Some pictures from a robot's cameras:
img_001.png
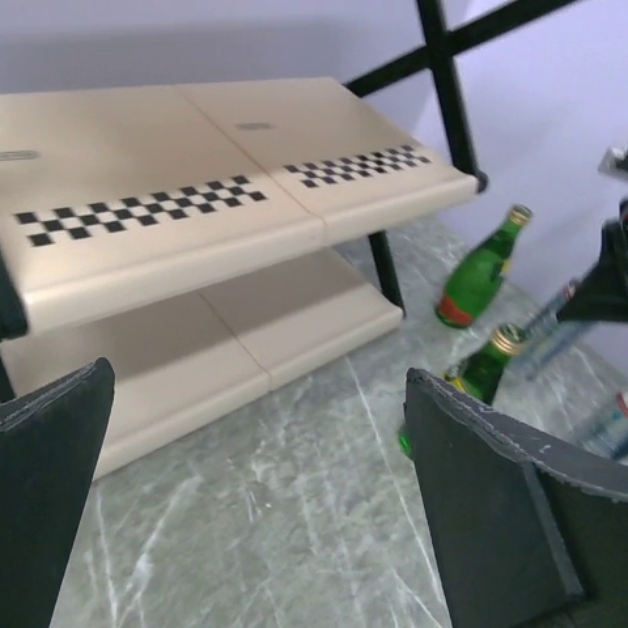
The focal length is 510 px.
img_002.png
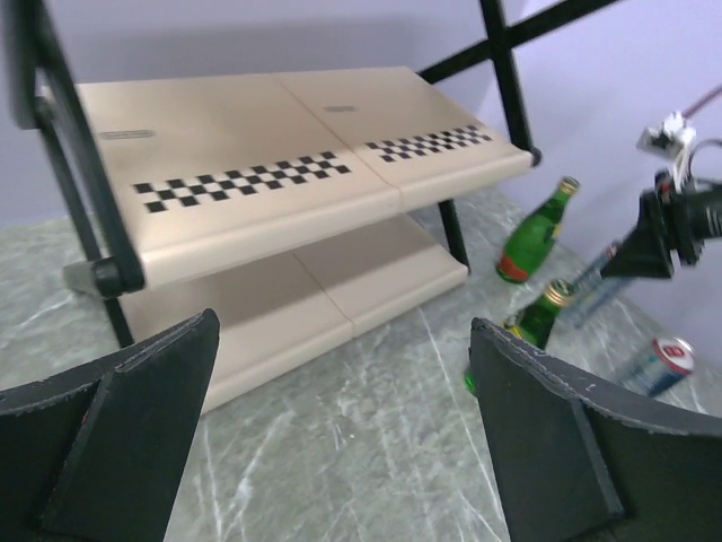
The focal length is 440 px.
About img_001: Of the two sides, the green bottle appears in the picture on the right.
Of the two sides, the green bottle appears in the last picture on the right.
